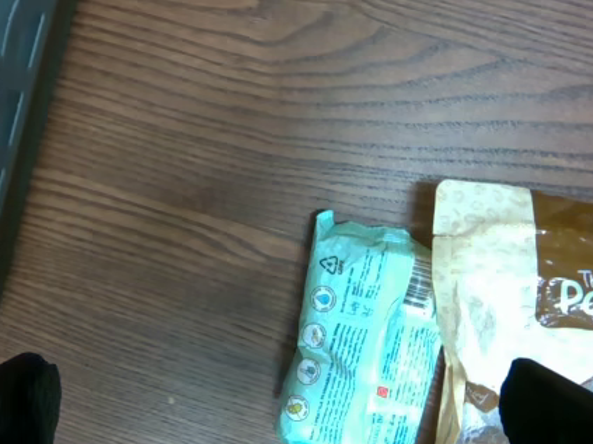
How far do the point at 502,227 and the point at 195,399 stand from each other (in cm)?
18.8

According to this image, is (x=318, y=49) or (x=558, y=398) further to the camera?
(x=318, y=49)

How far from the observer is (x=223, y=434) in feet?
0.859

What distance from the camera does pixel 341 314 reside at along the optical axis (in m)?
0.228

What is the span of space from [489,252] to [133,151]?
0.189 meters

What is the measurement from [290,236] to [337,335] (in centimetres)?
5.9

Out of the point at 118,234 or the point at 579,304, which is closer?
the point at 579,304

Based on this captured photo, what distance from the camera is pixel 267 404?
0.852 ft

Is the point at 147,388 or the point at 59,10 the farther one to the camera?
the point at 147,388

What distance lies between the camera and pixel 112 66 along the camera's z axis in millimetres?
245

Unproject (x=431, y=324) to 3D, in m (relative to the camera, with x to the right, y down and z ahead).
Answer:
(0.067, 0.051, 0.231)

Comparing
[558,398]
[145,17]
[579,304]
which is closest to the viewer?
[558,398]

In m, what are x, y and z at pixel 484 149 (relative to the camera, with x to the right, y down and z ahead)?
(0.099, -0.039, 0.246)

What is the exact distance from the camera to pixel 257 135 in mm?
247

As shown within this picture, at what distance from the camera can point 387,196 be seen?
0.816 feet

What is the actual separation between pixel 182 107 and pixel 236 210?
64 mm

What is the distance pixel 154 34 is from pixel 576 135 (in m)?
0.231

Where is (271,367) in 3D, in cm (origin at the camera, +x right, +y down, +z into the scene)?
(-1.5, 8.3, 25.8)

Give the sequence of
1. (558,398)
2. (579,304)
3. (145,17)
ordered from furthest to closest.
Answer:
(145,17) > (579,304) > (558,398)

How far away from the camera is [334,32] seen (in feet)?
0.794

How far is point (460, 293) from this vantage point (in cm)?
22.9

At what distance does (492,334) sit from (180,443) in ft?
0.601

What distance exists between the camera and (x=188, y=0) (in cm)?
24.2
